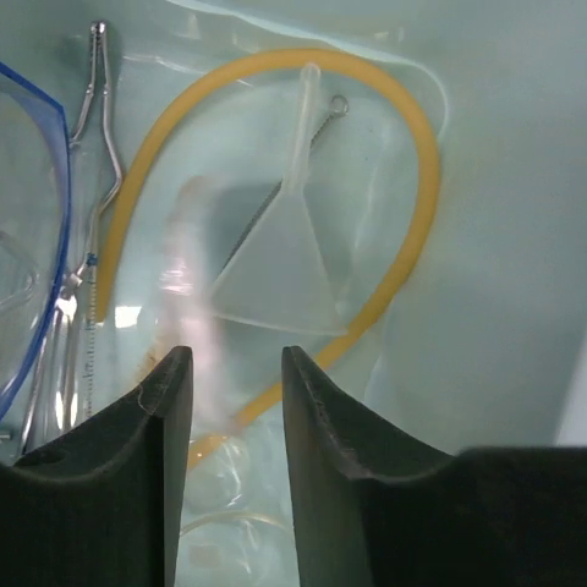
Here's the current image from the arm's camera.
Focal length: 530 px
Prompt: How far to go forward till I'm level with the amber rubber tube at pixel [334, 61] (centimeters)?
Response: 11.8 cm ahead.

